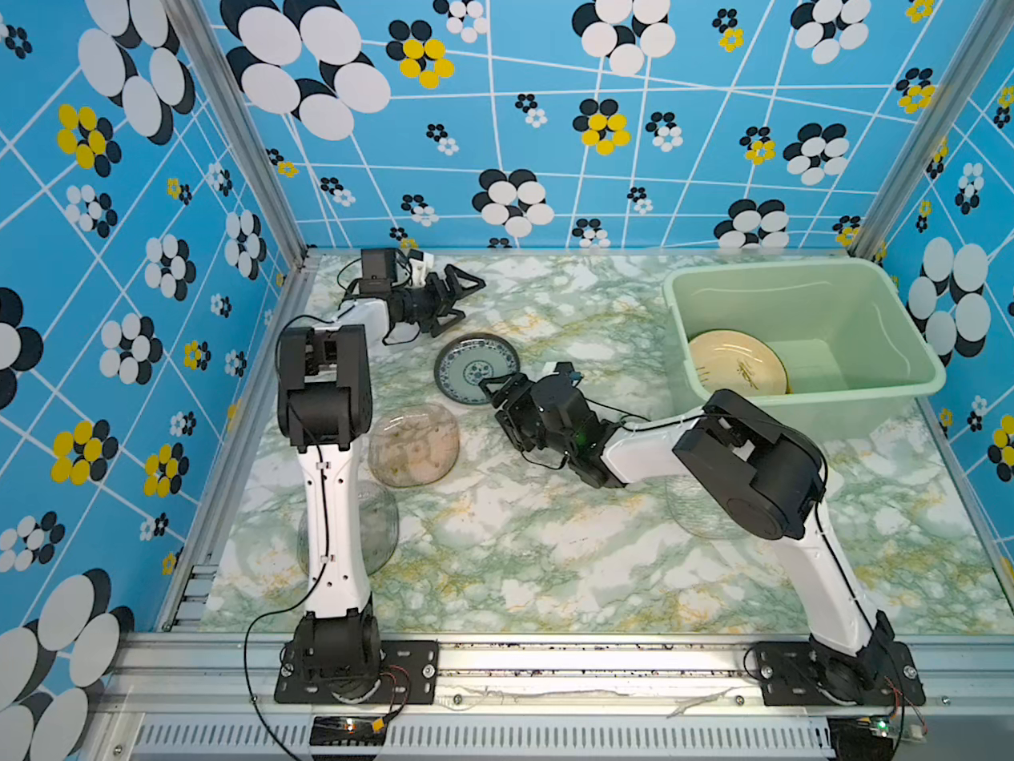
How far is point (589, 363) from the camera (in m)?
1.056
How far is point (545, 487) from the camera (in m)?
0.914
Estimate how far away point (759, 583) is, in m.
0.823
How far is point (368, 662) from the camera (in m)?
0.678
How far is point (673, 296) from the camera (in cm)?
90.4
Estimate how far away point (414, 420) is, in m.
0.982
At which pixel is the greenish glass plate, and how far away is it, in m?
(378, 521), 0.879 m
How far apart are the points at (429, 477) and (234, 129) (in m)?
0.673
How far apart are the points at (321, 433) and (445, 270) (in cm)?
42.5
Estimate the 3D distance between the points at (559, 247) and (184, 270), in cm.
69.6
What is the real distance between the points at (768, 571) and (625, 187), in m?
0.705
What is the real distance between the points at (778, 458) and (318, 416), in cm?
48.5
